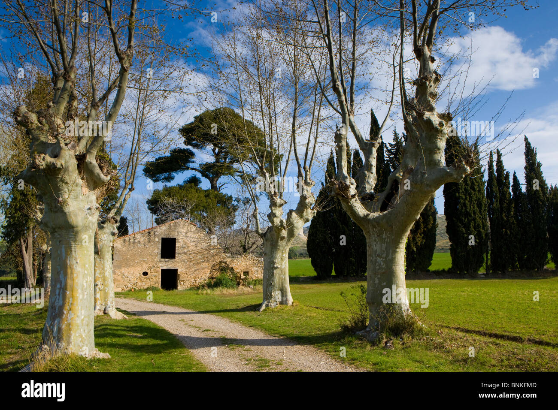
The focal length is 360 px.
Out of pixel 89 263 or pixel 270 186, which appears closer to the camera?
pixel 89 263

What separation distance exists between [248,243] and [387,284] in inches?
870

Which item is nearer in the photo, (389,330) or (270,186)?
(389,330)

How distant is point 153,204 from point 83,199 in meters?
27.0

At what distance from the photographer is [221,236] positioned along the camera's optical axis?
2825 cm

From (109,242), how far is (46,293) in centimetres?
646

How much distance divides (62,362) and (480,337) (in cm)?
766

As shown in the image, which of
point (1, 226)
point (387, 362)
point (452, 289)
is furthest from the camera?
point (1, 226)

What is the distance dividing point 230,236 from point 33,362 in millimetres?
22805

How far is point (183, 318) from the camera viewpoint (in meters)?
12.4

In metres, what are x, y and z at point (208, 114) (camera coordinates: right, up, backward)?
(-4.76, 6.12, -23.98)

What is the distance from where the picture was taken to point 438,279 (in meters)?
25.2

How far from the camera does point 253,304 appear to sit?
46.9 ft

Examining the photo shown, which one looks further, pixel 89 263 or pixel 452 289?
pixel 452 289

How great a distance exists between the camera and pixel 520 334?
757 cm

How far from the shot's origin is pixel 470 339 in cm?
704

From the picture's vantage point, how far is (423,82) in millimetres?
7137

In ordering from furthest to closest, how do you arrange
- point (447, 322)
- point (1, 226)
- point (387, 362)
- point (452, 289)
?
point (1, 226), point (452, 289), point (447, 322), point (387, 362)

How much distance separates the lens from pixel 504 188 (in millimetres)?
27922

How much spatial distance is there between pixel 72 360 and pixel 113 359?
0.91m

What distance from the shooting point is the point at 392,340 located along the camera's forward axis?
6926 millimetres

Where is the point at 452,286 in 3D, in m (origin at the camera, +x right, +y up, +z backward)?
(9.43, -4.45, -19.39)

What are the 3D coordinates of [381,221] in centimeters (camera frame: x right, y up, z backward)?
(217, -35, -753)
